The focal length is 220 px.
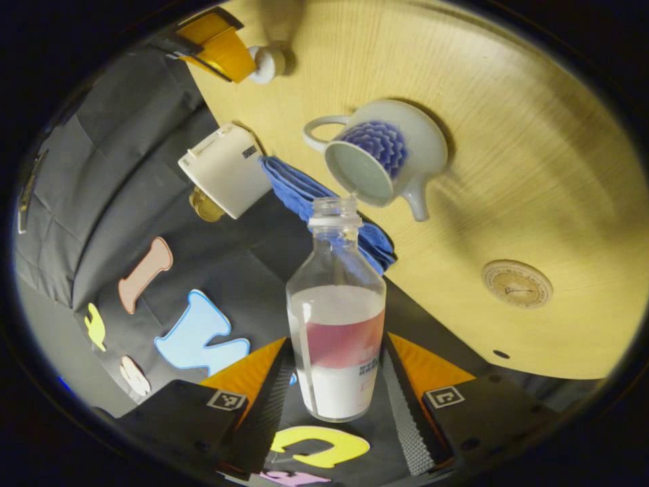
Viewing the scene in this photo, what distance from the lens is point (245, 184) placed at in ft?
1.599

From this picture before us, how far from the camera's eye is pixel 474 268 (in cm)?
22.4

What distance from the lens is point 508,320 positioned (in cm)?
22.4

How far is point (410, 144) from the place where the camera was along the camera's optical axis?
0.115 meters

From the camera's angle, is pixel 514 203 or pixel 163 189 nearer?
pixel 514 203

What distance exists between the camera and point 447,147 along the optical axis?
134 millimetres

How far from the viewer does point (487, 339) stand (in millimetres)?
329

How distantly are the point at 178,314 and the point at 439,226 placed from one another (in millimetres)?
670

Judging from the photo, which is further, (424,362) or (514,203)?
(514,203)

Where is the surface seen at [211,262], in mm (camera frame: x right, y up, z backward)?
(-313, -59, -537)

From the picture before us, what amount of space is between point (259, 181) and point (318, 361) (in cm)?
51.3

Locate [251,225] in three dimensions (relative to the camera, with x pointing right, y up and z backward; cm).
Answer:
(-20.0, 5.6, -56.2)

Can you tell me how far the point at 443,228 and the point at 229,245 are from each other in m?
0.514

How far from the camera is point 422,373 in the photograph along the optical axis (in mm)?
77

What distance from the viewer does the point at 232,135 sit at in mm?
383

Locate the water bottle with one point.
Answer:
[337,325]

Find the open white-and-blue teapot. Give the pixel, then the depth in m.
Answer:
(398, 145), 0.113 m

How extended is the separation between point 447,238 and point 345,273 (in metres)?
0.186

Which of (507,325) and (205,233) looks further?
(205,233)
